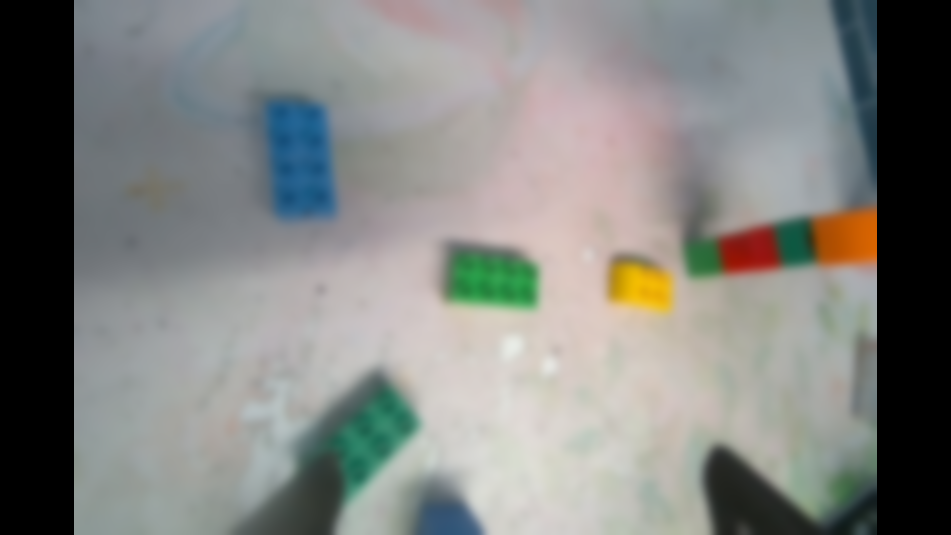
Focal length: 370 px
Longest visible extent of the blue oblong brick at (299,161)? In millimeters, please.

66 millimetres or so.

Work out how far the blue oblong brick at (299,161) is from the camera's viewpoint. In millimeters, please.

Its depth is about 216 millimetres.

